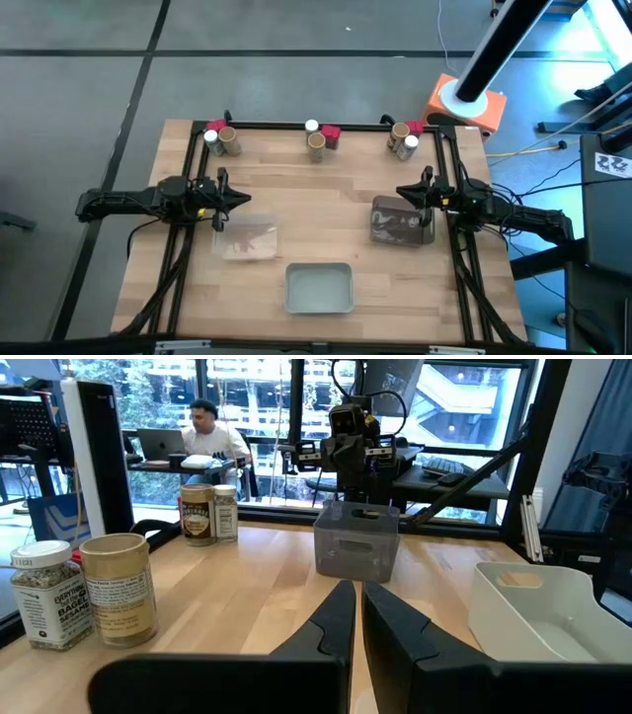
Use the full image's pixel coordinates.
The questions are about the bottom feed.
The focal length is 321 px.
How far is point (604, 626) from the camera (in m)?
0.35
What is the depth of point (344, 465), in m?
0.54
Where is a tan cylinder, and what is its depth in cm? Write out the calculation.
Location: (119, 587)
Edges: (110, 533), (135, 645)
Apparent size = √((135 - 110)² + (645 - 533)²) = 115 px
Physical size ≈ 12.2 cm
Distance = focal length · physical size / apparent size = 321 · 12.2 / 115 = 34.1 cm
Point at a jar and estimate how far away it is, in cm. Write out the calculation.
Location: (44, 596)
Edges: (36, 541), (66, 649)
Apparent size = √((66 - 36)² + (649 - 541)²) = 112 px
Physical size ≈ 11.4 cm
Distance = focal length · physical size / apparent size = 321 · 11.4 / 112 = 32.7 cm
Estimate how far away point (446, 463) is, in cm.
125.0
